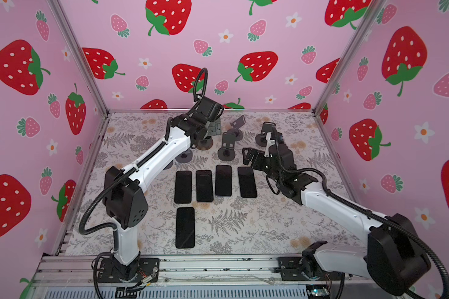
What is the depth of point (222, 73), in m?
1.101
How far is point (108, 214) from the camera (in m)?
0.531
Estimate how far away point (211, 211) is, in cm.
88.4
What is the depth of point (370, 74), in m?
0.908
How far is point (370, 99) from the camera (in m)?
0.886
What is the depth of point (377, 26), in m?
0.868
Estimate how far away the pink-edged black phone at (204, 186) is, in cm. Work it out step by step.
True size ≈ 13.8 cm
Opposite edges: (204, 170), (204, 202)
Size in pixels = 202 − 170 = 32 px
Focal length ≈ 220 px
Depth = focal length × true size / size in pixels = 220 × 13.8 / 32 = 94.9 cm
